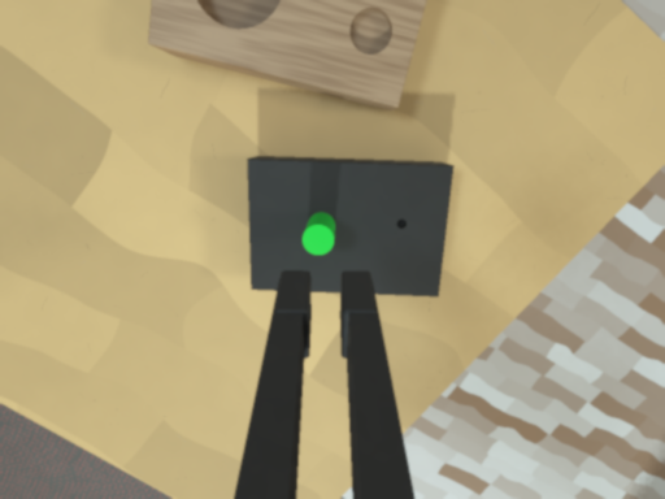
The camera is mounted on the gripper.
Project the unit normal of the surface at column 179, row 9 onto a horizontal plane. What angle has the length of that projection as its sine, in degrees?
0°

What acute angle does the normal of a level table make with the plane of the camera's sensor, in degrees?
73°

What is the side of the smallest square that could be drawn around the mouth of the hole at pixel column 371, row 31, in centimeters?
2 cm

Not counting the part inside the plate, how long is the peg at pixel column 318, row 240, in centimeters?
3 cm

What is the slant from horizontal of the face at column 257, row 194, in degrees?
0°

